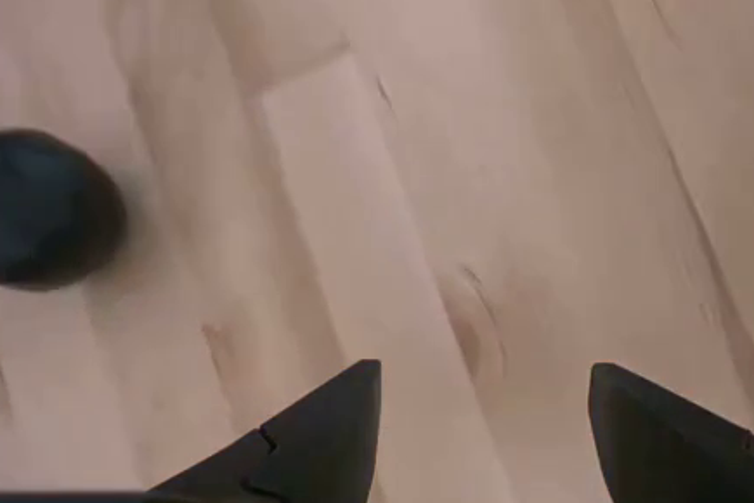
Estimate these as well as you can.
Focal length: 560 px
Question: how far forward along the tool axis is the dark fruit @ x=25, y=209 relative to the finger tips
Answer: 0.082 metres

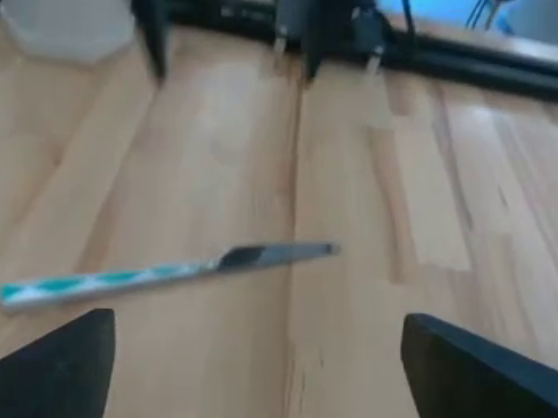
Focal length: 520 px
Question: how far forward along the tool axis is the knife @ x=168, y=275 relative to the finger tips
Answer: 0.205 metres

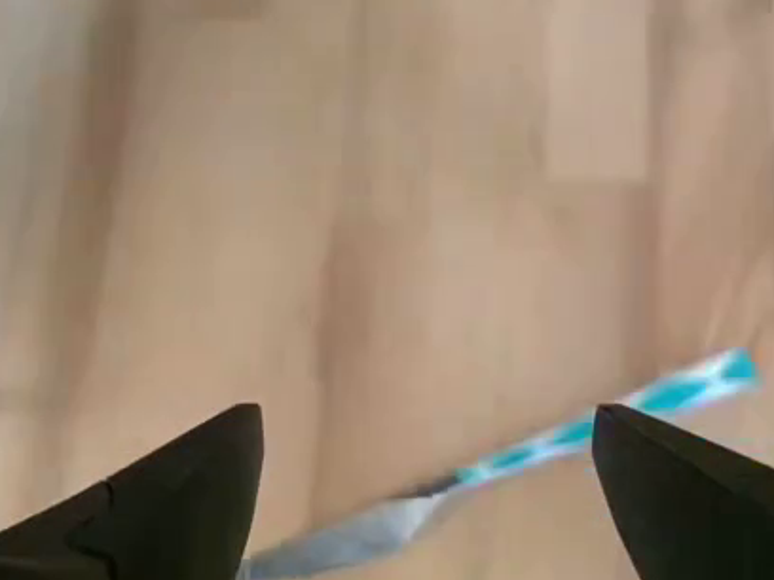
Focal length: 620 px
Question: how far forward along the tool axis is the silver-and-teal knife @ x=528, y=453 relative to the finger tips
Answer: 0.114 metres

